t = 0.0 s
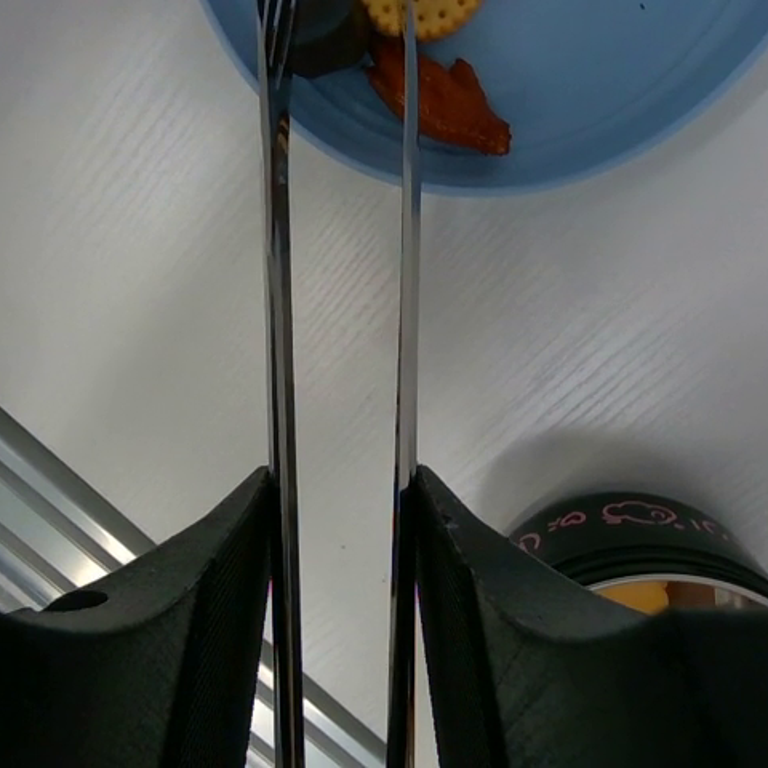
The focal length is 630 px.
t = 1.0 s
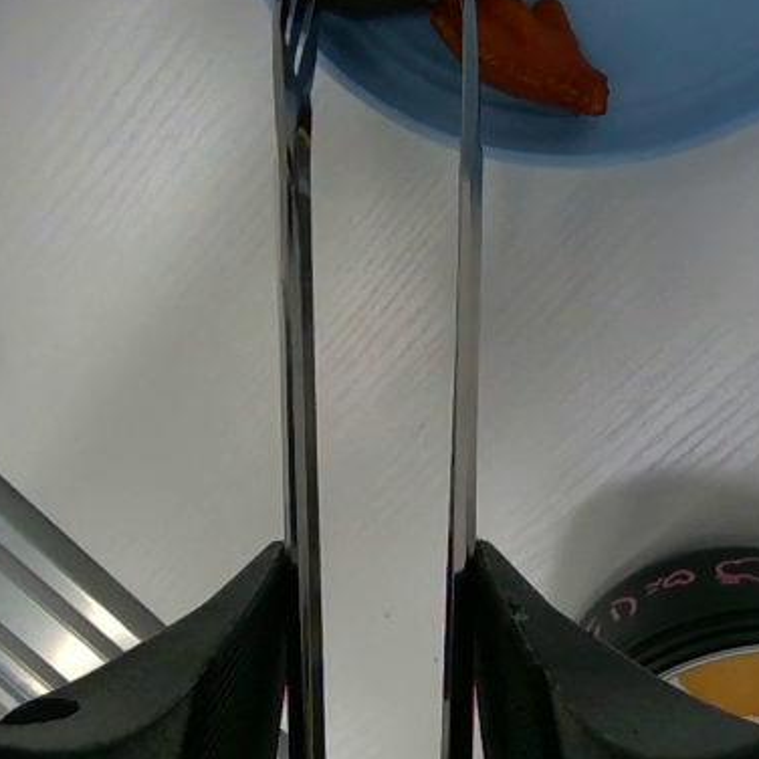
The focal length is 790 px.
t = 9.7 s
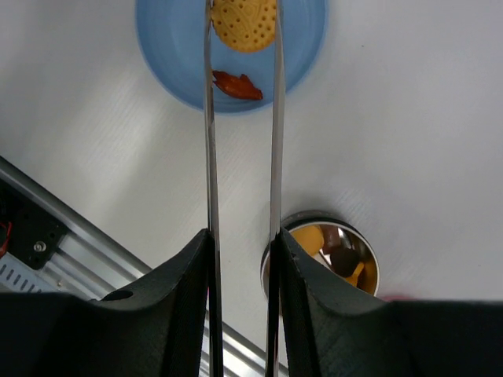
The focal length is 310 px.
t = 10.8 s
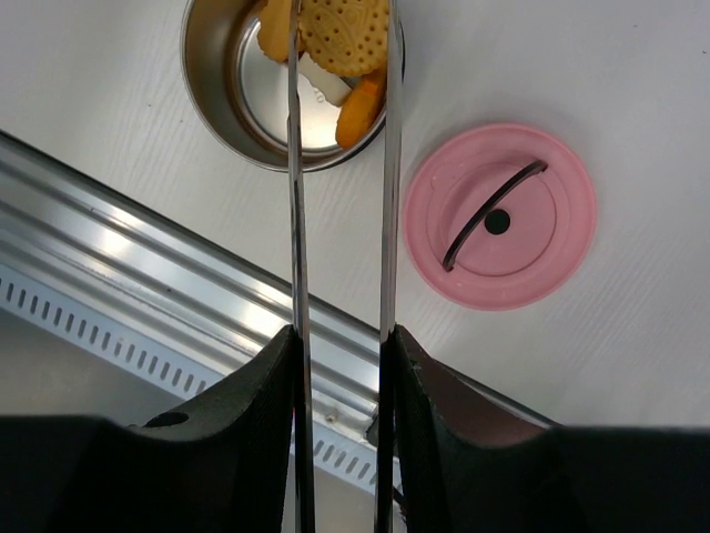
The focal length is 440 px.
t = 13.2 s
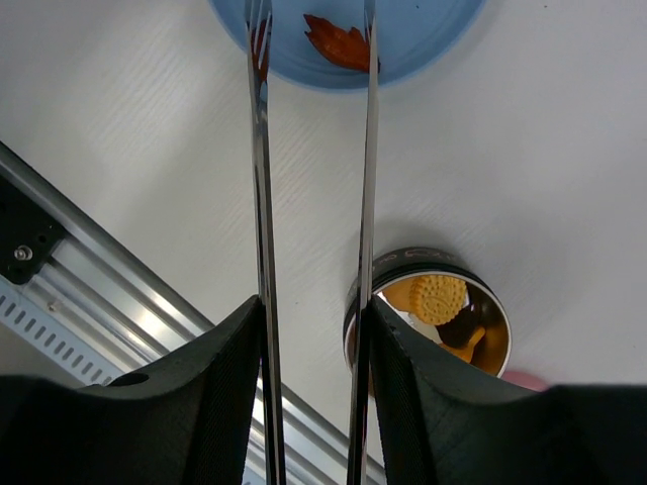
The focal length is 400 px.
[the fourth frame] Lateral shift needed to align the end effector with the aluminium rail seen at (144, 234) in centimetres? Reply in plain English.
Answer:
15.6 cm to the left to line up with the aluminium rail seen at (144, 234).
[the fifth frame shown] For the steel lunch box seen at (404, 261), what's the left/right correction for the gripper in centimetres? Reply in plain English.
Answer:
My estimate is 6.3 cm to the right.
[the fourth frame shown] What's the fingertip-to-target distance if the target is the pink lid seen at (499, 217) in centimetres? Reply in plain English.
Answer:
17.2 cm in a straight line.
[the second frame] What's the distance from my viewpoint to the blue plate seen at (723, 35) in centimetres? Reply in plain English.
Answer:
Its depth is about 21.1 cm.
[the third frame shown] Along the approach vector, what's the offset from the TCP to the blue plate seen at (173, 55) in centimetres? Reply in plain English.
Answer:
Around 25.6 cm forward.
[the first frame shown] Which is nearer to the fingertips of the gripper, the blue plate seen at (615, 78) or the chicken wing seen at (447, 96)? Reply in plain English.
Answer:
The nearer one: the chicken wing.
